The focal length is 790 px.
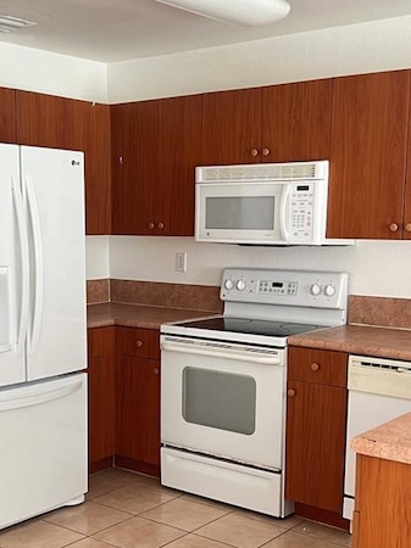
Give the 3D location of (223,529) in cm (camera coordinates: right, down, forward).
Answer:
(9, 122, 367)

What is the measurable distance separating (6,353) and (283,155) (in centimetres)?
166

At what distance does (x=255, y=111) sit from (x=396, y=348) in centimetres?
145

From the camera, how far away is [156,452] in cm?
425

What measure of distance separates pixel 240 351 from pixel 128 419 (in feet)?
3.10

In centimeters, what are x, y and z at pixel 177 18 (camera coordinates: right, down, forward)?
(-14, -121, 389)

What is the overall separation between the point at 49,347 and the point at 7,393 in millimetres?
321

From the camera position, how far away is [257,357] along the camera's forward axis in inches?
146

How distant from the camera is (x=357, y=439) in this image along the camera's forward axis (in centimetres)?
198

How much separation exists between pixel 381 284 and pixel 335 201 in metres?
0.52

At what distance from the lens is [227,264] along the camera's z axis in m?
4.61

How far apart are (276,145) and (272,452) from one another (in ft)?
4.98

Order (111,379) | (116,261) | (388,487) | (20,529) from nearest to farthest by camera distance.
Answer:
(388,487) < (20,529) < (111,379) < (116,261)

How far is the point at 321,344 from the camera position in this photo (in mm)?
3582

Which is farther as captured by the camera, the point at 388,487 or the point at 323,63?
the point at 323,63

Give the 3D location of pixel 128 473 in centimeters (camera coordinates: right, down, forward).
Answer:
(-45, 116, 448)

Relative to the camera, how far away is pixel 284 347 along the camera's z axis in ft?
12.0

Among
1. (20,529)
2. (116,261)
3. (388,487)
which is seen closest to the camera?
(388,487)

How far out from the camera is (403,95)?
359 centimetres

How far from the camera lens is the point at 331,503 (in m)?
3.59

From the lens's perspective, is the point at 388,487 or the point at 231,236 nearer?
the point at 388,487

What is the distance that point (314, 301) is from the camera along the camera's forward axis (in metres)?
4.15

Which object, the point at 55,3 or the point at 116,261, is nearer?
the point at 55,3
